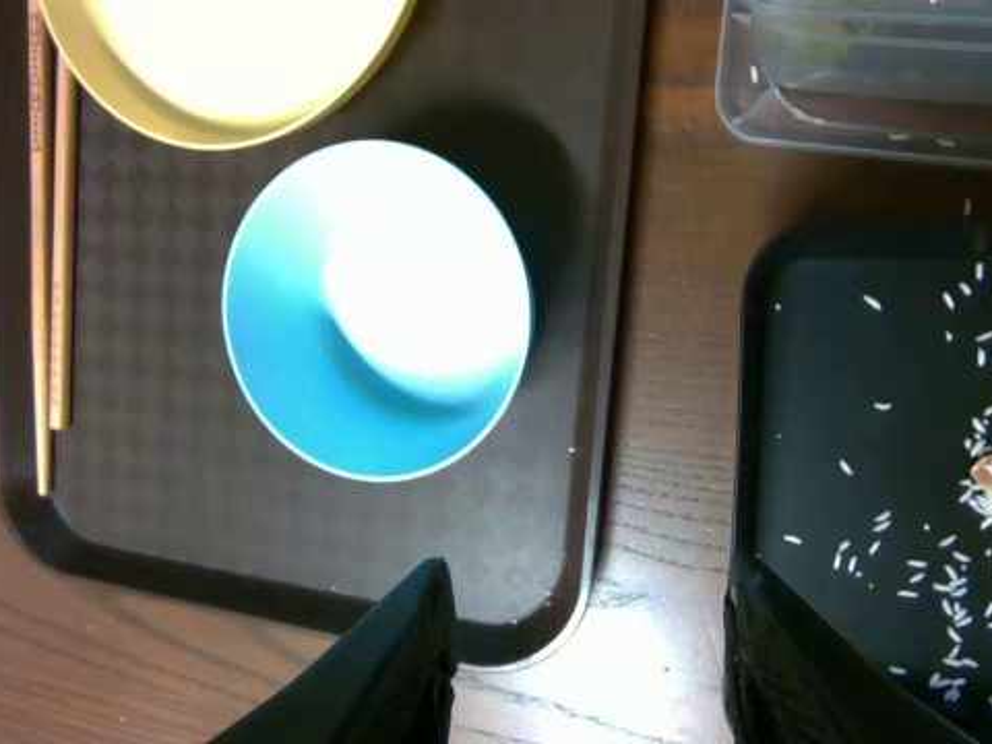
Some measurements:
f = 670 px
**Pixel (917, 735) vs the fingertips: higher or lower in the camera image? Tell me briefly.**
Pixel (917, 735) is lower in the camera image.

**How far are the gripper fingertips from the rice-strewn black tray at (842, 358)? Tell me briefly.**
About 7.2 in from the rice-strewn black tray at (842, 358).

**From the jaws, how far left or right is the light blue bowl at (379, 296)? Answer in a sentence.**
That's 3.3 in left.

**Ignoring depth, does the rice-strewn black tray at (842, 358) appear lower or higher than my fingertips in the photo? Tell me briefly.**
In the photo, the rice-strewn black tray at (842, 358) appears higher than the fingertips.

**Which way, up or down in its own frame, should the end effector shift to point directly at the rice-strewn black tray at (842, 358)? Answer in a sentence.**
In the tool frame, pointing straight at the rice-strewn black tray at (842, 358) requires the gripper to move down.

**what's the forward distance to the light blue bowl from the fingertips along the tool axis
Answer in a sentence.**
It's 7.8 in.

